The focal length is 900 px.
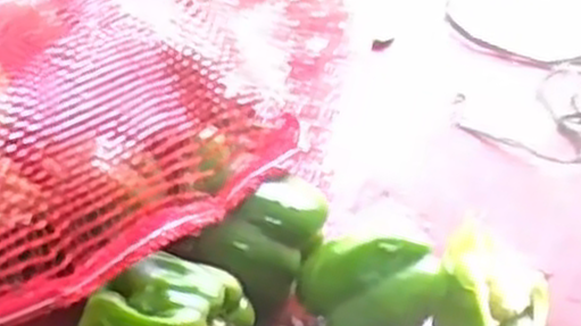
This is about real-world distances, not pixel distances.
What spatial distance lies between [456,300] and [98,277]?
21.1 centimetres

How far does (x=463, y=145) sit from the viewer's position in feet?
2.413

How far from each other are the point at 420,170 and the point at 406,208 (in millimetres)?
47

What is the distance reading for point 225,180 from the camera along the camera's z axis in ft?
1.866

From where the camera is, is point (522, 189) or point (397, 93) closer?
point (522, 189)

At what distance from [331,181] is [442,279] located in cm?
18.3

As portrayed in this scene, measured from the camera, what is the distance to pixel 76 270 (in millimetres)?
499

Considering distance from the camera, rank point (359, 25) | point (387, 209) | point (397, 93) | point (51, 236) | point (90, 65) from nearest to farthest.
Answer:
point (51, 236) → point (90, 65) → point (387, 209) → point (397, 93) → point (359, 25)

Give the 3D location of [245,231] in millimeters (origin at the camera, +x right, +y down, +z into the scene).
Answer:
(-29, 43, 569)

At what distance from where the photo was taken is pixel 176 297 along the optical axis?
20.92 inches

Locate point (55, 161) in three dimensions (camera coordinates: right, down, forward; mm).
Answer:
(-131, -1, 497)

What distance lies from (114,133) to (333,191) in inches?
8.81

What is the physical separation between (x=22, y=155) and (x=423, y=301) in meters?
0.249

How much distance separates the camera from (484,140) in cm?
73.9

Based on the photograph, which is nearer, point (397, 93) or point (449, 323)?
point (449, 323)

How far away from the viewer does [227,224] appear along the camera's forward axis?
566 millimetres

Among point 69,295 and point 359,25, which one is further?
point 359,25

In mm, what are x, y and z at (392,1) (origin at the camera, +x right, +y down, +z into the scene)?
(103, -164, 916)

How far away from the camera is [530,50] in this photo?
0.833 m

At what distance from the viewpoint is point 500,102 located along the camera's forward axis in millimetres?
776

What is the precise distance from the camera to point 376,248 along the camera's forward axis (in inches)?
21.83

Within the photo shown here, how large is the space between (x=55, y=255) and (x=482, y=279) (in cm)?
25.4

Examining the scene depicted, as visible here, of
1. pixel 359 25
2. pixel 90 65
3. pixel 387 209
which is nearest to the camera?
pixel 90 65
